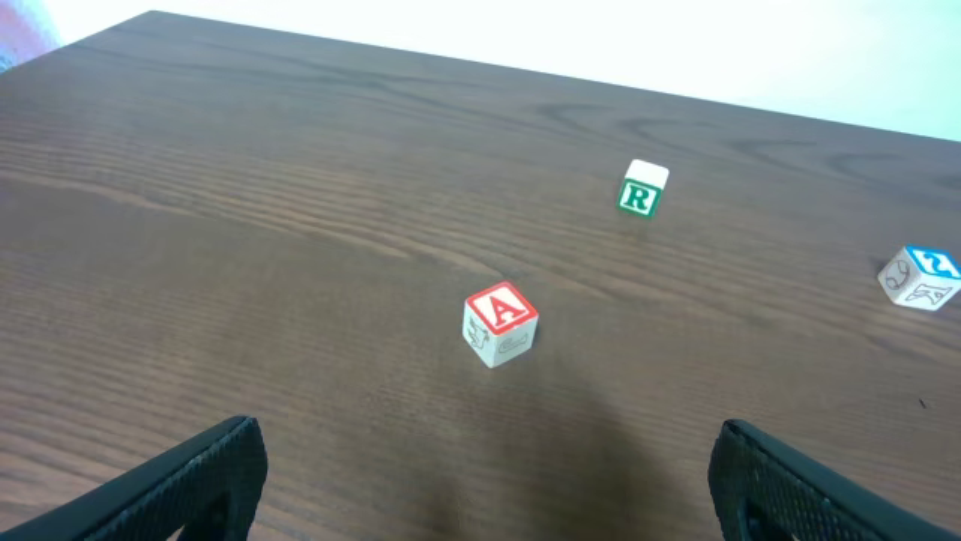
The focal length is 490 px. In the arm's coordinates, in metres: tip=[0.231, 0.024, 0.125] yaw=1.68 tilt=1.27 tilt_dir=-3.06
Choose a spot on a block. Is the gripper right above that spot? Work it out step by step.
Block: at (499, 326)
Where the gripper would land: below the image
Gap right in the image ≈ 0.018 m
Gap up in the image ≈ 0.120 m
Image right, in the arm's axes = (cos(yaw), sin(yaw)) = (cos(1.68), sin(1.68)) = (-0.109, 0.994)
Image up, in the arm's axes = (-sin(yaw), cos(yaw)) = (-0.994, -0.109)
Move = gap right * image right + gap up * image up = 0.018 * (-0.109, 0.994) + 0.120 * (-0.994, -0.109) = (-0.121, 0.005) m
Target = tip + move = (0.231, 0.024) + (-0.121, 0.005) = (0.110, 0.029) m
Length of the move = sqrt((-0.121)^2 + 0.005^2) = 0.121 m
Lined up (within 0.02 m)? 0.121 >= 0.02, so no
